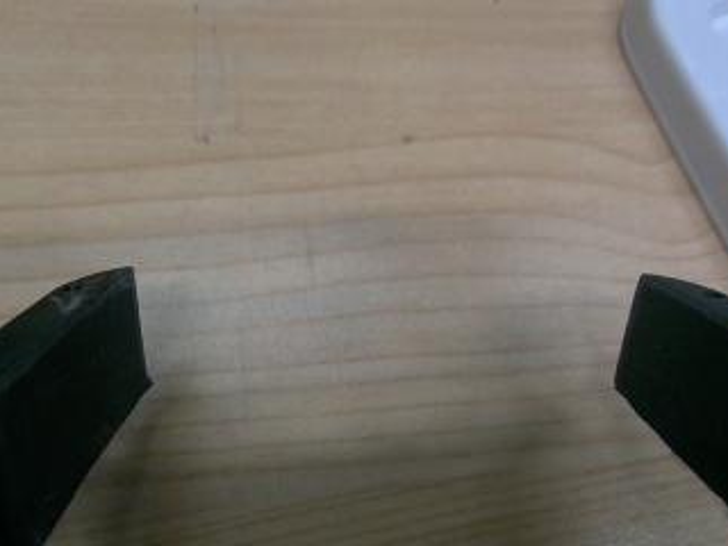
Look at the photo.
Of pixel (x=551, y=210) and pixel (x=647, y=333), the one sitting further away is pixel (x=551, y=210).
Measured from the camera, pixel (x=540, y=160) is 0.135 metres away.
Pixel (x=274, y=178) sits 0.125 metres from the camera.
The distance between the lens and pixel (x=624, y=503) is 0.099 metres.
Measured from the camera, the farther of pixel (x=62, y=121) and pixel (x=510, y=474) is pixel (x=62, y=121).
